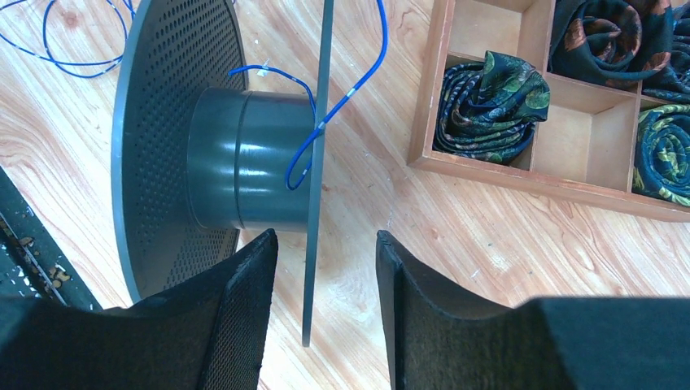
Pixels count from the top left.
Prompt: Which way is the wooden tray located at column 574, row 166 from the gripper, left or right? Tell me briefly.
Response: Pretty sure it's right.

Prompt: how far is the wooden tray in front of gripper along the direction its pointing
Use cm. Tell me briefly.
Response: 15.0 cm.

